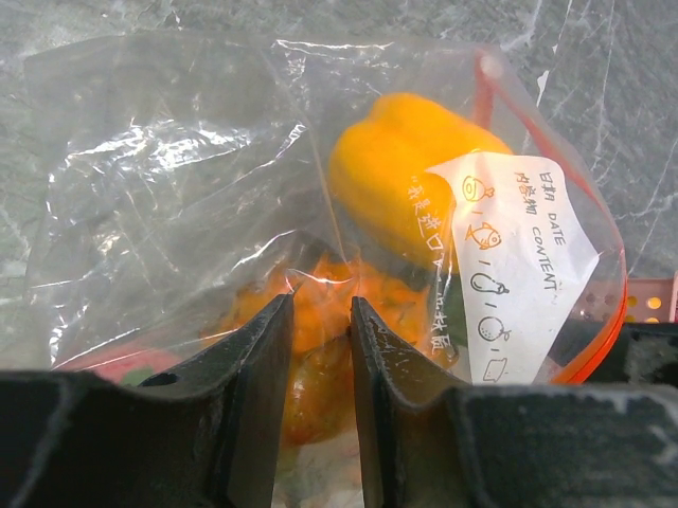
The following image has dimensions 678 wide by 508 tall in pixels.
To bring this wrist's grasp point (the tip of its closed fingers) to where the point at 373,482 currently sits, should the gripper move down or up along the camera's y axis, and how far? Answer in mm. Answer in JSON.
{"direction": "down", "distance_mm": 18}

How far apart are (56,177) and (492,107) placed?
28.8 centimetres

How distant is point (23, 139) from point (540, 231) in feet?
0.710

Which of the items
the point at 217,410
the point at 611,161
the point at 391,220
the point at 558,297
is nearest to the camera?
the point at 217,410

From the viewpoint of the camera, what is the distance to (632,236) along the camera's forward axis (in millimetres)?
415

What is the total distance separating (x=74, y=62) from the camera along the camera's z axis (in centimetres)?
18.8

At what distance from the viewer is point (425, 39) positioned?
288 mm

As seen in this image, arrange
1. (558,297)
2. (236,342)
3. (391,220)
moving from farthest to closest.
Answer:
1. (391,220)
2. (558,297)
3. (236,342)

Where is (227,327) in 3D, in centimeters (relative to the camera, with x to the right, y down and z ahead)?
(-5.7, 3.6, 21.4)

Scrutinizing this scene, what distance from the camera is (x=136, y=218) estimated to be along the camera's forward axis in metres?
0.199

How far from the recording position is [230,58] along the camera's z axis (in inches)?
8.75

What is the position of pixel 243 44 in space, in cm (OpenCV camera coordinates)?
(-5.2, -11.6, 22.6)

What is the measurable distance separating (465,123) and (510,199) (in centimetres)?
4.3

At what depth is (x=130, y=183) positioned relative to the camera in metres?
0.199

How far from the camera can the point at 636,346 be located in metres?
0.210

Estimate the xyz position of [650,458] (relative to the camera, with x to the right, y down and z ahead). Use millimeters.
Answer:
(23, 15, 30)

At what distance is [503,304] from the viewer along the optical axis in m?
0.146

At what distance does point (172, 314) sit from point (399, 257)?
118 millimetres

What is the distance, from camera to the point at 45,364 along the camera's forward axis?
7.14 inches

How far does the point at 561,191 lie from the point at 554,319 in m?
0.048

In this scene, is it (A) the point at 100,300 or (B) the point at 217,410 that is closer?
(B) the point at 217,410

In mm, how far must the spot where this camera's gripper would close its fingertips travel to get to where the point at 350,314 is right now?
9

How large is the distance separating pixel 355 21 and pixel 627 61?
325 mm

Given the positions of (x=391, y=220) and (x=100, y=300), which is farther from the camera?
(x=100, y=300)

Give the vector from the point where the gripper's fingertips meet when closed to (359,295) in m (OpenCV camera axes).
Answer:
(0.007, -0.003, 0.014)

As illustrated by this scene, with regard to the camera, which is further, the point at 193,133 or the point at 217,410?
the point at 193,133

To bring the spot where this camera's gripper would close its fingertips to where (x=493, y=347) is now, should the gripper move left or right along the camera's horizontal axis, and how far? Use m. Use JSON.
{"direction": "right", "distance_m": 0.054}
